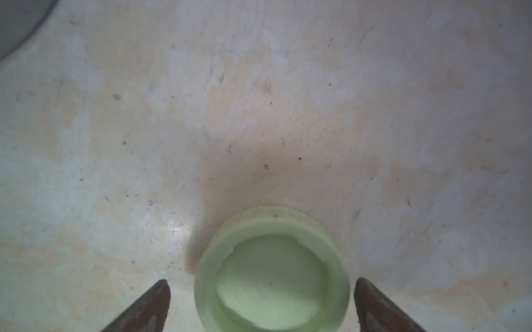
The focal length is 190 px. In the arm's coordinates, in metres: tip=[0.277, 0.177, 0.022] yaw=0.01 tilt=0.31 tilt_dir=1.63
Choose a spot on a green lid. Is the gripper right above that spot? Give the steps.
Green lid: at (272, 270)
Going straight down, the gripper lands at: (264, 274)
Gap right in the image ≈ 0.004 m
Gap up in the image ≈ 0.002 m
Image right, in the arm's axes = (cos(yaw), sin(yaw)) = (cos(0.01), sin(0.01)) = (1.000, 0.010)
Image up, in the arm's axes = (-sin(yaw), cos(yaw)) = (-0.010, 1.000)
Move = gap right × image right + gap up × image up = 0.004 × (1.000, 0.010) + 0.002 × (-0.010, 1.000) = (0.004, 0.002) m
Goal = tip + move = (0.277, 0.177) + (0.004, 0.002) = (0.281, 0.179) m
Distance to move = √(0.004² + 0.002²) = 0.004 m
Lined up (within 0.02 m)? 0.004 < 0.02, so yes
